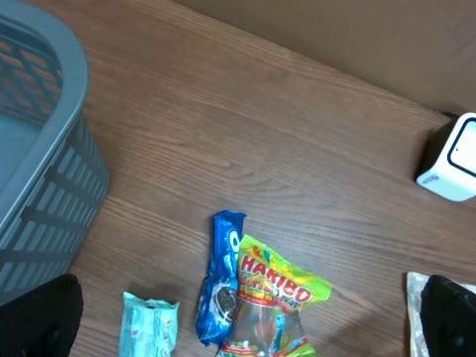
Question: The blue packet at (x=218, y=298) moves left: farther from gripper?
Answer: Yes.

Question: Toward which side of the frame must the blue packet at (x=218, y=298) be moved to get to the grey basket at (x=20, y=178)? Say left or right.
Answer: Left.

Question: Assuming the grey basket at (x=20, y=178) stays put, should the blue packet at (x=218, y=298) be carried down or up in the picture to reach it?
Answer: Up.

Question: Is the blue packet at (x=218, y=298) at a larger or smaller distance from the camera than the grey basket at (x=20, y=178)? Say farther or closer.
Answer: Farther.

